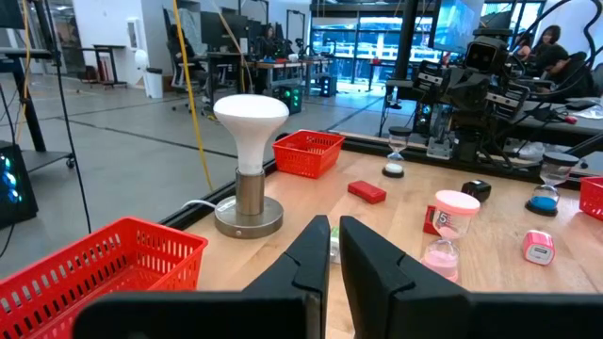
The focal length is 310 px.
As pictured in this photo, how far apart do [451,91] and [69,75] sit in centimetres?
726.2

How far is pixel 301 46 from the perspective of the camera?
191.01 inches

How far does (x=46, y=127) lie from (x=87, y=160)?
50.55 inches

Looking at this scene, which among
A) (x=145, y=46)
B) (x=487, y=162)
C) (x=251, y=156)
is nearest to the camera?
(x=251, y=156)

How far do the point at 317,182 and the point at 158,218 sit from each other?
5.721 ft

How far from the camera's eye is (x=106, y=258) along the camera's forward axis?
310 millimetres

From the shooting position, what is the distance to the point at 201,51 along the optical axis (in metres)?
4.470

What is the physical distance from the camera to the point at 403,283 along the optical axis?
0.061 metres

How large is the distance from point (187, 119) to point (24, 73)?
2.127 metres

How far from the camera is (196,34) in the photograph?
4.361 m

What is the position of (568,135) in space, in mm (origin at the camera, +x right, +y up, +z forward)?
(770, 110, 879)

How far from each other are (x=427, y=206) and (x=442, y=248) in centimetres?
18.3

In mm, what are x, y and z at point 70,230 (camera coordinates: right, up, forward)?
(-1437, -352, 1855)

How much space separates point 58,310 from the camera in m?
0.270

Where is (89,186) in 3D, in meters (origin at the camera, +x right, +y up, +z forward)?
(-1.697, -0.110, 2.386)

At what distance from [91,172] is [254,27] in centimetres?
309.1

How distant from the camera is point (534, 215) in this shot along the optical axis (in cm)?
50.6

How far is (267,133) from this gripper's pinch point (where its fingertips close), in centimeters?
27.8

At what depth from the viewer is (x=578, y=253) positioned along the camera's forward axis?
0.408 meters

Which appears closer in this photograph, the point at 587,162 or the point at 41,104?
the point at 587,162

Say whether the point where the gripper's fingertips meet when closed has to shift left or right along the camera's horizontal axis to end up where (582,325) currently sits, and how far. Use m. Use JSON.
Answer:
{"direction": "right", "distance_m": 0.023}

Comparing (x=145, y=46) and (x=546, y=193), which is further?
(x=145, y=46)

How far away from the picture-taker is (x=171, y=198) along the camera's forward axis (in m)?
2.274

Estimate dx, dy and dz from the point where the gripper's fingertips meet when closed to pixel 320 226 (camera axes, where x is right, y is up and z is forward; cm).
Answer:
(-0.5, 0.2, -1.5)

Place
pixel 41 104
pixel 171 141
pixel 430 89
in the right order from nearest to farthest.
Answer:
1. pixel 430 89
2. pixel 171 141
3. pixel 41 104

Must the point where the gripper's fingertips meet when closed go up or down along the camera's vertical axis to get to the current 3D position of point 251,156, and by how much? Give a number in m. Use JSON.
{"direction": "up", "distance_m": 0.040}

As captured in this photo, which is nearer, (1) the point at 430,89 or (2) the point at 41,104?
(1) the point at 430,89
